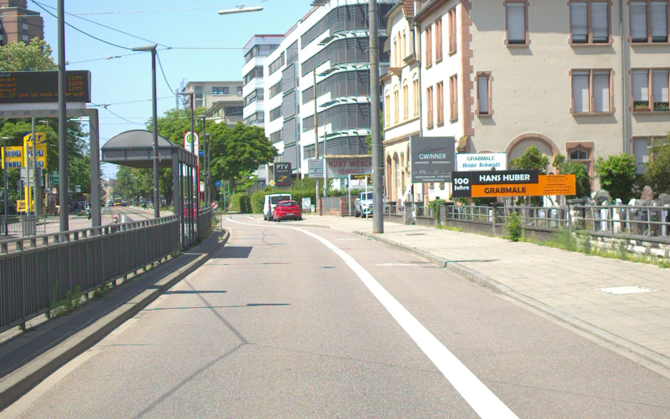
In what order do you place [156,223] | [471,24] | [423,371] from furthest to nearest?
[471,24]
[156,223]
[423,371]

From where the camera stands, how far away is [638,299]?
18367 millimetres

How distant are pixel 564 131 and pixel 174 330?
52348mm

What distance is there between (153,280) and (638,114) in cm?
4741

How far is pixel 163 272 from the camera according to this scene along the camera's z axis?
24.6 metres

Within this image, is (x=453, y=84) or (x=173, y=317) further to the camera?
(x=453, y=84)

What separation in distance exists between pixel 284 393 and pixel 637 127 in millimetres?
57968

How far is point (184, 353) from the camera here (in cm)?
1277

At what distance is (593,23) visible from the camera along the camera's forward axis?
65795 millimetres

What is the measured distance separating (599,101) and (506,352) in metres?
54.5

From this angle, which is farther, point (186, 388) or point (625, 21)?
point (625, 21)

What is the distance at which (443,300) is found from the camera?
19.4 meters

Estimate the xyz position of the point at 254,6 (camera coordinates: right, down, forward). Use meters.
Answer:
(-3.06, -7.70, 51.66)

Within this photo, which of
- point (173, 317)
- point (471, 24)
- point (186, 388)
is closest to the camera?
point (186, 388)

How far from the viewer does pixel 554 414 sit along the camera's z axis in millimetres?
9404

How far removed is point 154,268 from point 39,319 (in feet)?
35.9

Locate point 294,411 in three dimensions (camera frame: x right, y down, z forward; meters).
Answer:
(-0.28, 1.39, 9.40)

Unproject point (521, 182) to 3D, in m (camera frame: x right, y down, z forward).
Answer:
(7.18, -1.04, 52.26)

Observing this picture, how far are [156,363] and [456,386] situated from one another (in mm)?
2861

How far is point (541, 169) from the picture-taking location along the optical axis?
5264 centimetres

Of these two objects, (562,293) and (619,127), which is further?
(619,127)

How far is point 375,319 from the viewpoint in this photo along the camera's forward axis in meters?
16.4

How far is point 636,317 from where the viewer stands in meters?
16.0
